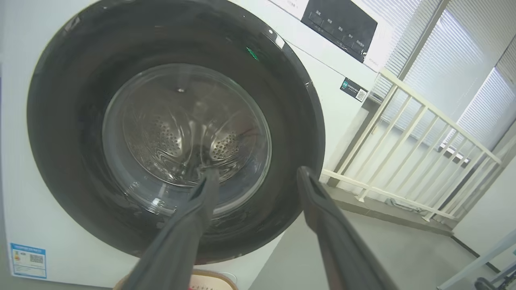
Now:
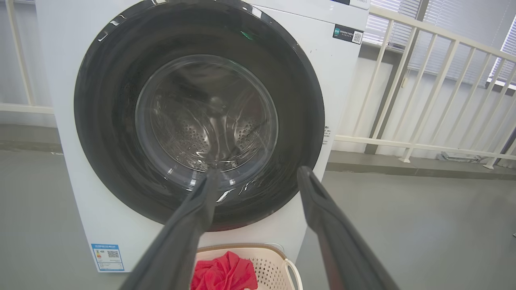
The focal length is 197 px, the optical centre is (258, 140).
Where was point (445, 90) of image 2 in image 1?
[407, 145]
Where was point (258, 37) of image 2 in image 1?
[272, 70]
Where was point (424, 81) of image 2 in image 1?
[391, 133]
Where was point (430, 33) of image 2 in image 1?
[406, 94]
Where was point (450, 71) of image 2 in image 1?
[414, 131]
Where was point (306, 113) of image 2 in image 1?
[298, 156]
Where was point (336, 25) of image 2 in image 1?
[346, 78]
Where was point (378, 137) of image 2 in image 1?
[342, 173]
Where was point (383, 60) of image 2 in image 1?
[363, 106]
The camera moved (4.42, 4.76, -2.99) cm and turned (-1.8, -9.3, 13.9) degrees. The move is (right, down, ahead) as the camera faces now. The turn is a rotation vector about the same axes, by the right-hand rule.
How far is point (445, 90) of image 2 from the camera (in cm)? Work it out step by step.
In image 1: (407, 145)
Lens distortion: too large to triangulate
Estimated depth ≈ 143.6 cm
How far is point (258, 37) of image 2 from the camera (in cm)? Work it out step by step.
In image 1: (272, 70)
Lens distortion: small
Without the rotation = (272, 70) rotated by (1.8, 9.3, -13.9) degrees = (286, 56)
Parallax in x = 286 - 258 = 28 px
Pixels from centre = 286 - 258 = 28 px
Depth = (focal length * move right - pixels from centre * move ahead) / parallax = (197 * 4.42 - 28 * (-2.99)) / 28 = (870.74 - (-83.72)) / 28 = 954.46 / 28 = 34.1 cm
